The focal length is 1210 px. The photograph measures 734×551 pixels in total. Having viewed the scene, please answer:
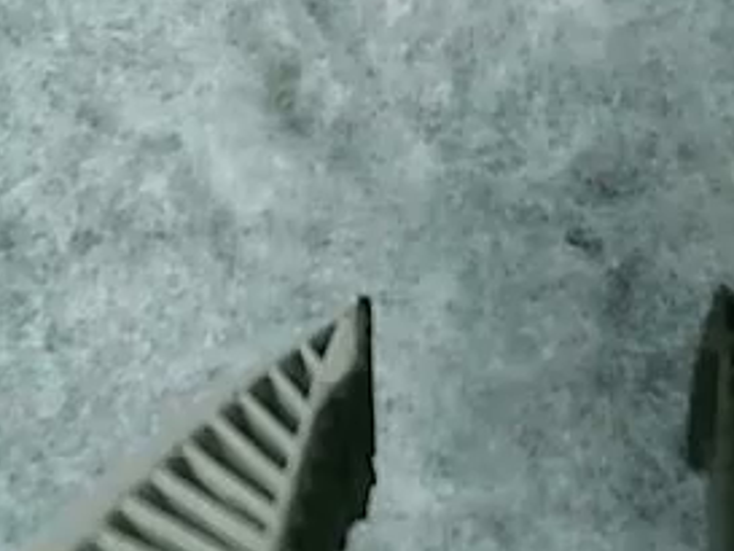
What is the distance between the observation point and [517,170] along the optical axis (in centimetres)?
14.0

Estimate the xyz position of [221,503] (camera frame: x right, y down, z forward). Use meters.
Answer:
(-0.011, 0.017, 0.096)

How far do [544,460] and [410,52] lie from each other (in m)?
0.050

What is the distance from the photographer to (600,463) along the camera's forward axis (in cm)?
13.7

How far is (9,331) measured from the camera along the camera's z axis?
0.521 feet

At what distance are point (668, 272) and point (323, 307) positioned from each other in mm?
41

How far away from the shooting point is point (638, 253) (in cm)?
13.6

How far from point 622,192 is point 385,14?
0.036 metres

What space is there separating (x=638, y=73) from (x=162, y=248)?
62 mm

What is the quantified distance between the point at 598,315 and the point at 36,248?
0.071 meters

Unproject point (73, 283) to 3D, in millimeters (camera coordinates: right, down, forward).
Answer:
(-36, 1, 156)

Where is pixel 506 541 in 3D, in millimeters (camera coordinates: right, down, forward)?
(16, 31, 140)

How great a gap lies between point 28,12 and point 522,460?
0.275ft

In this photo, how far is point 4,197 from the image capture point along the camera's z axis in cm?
15.9

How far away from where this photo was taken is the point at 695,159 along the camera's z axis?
0.134 metres

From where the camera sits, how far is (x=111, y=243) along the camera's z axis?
0.155 m

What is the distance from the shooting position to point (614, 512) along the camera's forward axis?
137mm

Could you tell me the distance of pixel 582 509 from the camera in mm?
138
